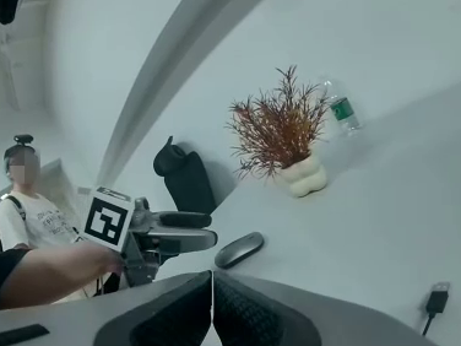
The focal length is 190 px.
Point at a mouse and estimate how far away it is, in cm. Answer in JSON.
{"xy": [239, 249], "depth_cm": 35.0}
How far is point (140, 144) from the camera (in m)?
1.387
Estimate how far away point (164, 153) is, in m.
1.078
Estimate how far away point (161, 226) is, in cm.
27.3
